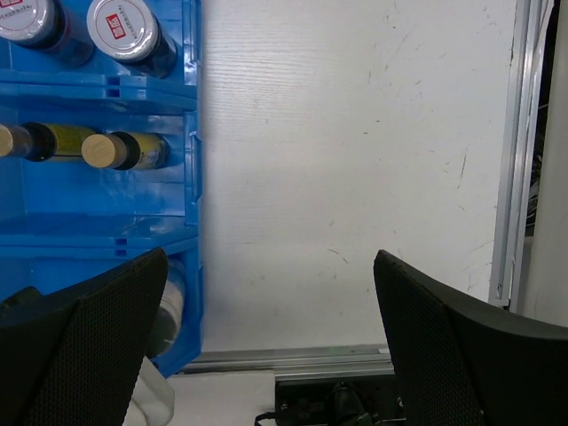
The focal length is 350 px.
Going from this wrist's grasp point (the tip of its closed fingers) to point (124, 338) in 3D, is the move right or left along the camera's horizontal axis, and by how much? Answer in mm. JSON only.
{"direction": "left", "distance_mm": 45}

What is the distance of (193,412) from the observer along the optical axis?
493 millimetres

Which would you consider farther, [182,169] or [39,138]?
[182,169]

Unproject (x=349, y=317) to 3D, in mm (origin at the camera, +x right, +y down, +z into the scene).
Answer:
(92, 140, 490)

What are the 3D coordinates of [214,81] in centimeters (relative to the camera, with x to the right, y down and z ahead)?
(-8.5, -16.7, 42.3)

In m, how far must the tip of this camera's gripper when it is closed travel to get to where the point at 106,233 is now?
0.264

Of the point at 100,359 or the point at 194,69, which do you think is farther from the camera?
the point at 194,69

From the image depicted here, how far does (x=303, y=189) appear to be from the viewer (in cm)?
45.4

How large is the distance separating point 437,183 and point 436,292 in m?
0.408

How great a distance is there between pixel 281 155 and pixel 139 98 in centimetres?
18.4

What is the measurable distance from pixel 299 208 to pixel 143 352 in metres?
0.346

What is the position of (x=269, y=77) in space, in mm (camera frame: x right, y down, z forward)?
(-18, -173, 427)

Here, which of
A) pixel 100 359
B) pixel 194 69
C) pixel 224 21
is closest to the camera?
pixel 100 359

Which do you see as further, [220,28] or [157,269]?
[220,28]

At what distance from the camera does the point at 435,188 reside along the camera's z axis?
0.466m

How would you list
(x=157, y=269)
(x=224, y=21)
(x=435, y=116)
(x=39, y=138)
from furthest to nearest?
(x=435, y=116)
(x=224, y=21)
(x=39, y=138)
(x=157, y=269)

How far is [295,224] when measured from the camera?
46.1 centimetres

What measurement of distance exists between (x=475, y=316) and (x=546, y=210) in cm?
55.0

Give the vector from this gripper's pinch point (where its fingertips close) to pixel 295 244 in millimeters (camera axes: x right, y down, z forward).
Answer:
(21, 18, 317)

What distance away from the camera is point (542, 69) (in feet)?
1.494

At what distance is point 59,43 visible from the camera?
1.133ft

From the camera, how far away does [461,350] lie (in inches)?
3.00

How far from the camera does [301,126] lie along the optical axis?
439 mm

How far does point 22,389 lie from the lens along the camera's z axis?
0.068 m

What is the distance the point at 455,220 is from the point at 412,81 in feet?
0.641

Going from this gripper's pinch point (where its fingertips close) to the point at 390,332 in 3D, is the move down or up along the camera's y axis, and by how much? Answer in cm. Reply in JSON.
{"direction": "down", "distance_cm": 2.5}

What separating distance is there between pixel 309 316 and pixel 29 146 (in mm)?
374
